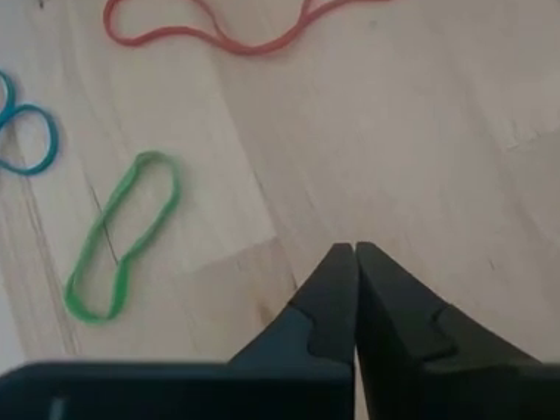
The real-world distance between the surface at (x=500, y=89) and the surface at (x=223, y=296) is approximately 138 millimeters.
Along the camera's viewing axis, the surface at (x=426, y=186) is 185 millimeters out.
From the viewpoint of this photo, the surface at (x=223, y=296) is 193 millimeters away.
The surface at (x=500, y=89) has a depth from the camera of 185 millimeters.
In this photo, of the surface at (x=417, y=24) and the surface at (x=295, y=352), the one closer to the camera is the surface at (x=295, y=352).
Relative to the camera, the surface at (x=456, y=236) sits at a depth of 181 millimeters.
The distance between the camera and the surface at (x=432, y=65) comes out to 190 millimeters.
